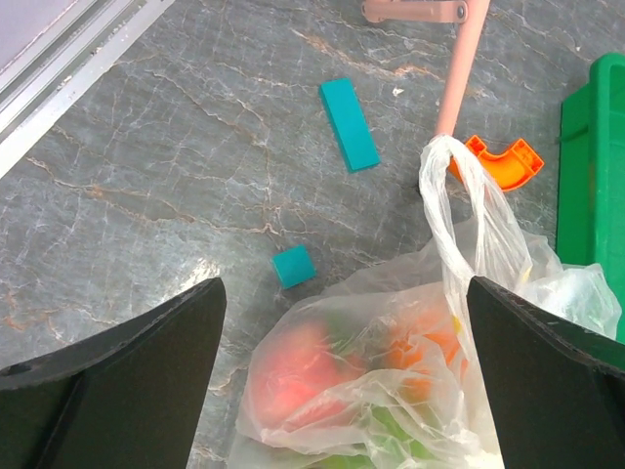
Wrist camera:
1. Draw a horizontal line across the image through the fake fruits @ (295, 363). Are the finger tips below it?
no
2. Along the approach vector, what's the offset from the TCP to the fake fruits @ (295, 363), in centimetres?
1.4
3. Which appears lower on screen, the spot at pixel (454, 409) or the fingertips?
the spot at pixel (454, 409)
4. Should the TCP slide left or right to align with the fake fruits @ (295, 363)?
left
